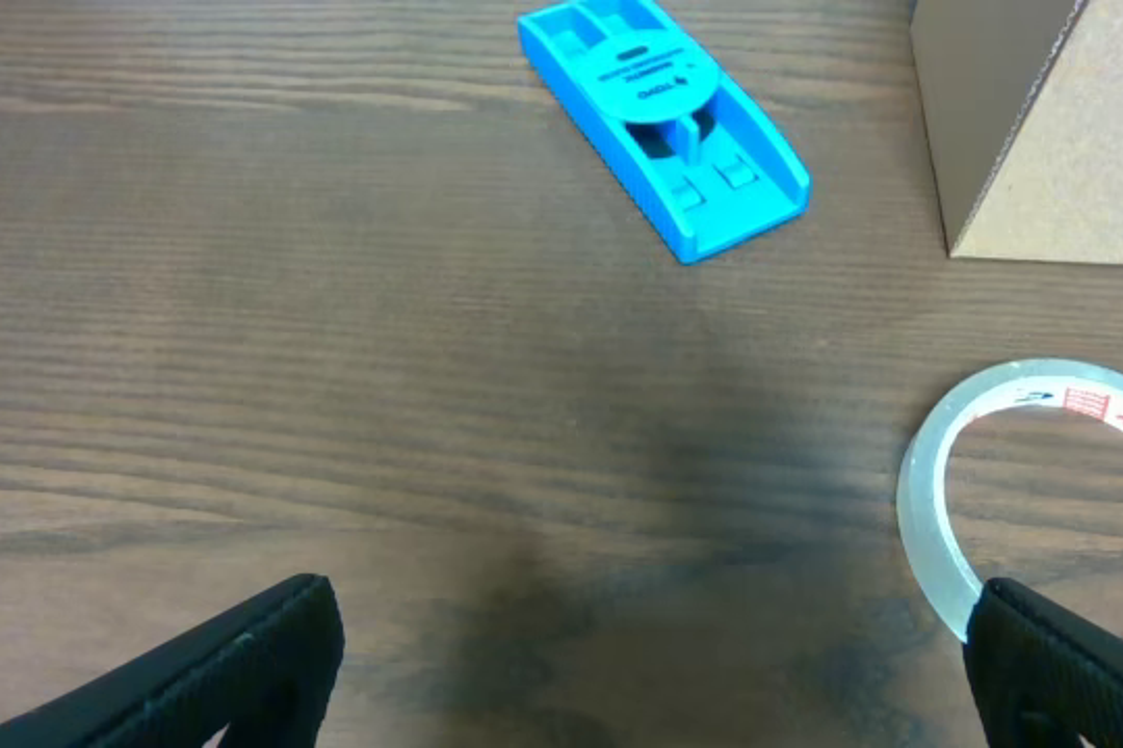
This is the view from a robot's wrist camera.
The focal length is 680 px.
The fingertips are 8 centimetres off the table.
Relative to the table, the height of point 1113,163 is 4 centimetres.
